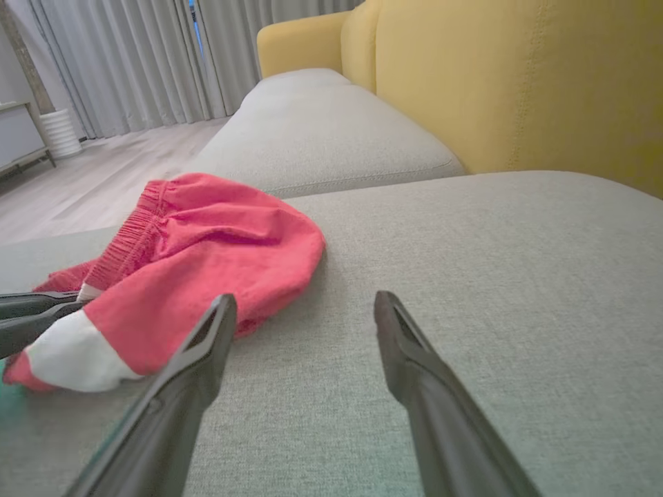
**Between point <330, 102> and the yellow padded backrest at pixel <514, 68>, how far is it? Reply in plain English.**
The yellow padded backrest at pixel <514, 68> and point <330, 102> sit about 61.9 cm from each other.

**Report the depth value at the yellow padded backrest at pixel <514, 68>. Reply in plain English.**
The yellow padded backrest at pixel <514, 68> appears at a camera distance of 52.4 cm.

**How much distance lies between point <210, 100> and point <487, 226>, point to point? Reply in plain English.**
As the crow flies, point <210, 100> to point <487, 226> is 367.8 cm.

